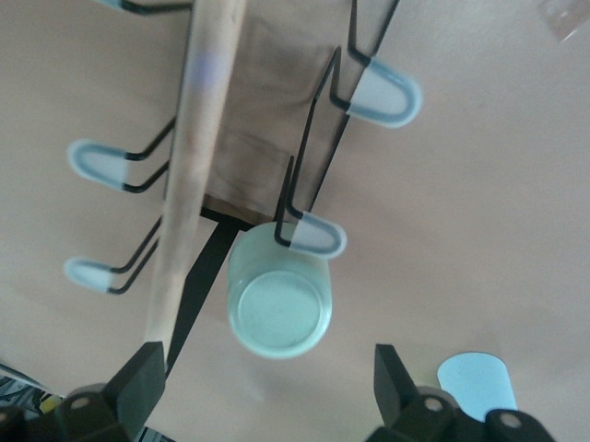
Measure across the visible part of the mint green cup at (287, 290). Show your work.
Actual span ≈ 6.0 cm
Edge pixels: (227, 290), (331, 290)
Span in the image = 331 − 227 = 104 px
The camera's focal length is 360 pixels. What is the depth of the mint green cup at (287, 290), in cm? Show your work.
Distance = focal length × actual span / span in the image = 360 × 6.0 / 104 = 20.8 cm
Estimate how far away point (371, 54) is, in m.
0.26
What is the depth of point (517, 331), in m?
0.38
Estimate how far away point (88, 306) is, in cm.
44.1
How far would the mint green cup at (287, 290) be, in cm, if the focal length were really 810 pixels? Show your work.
Distance = focal length × actual span / span in the image = 810 × 6.0 / 104 = 46.7 cm
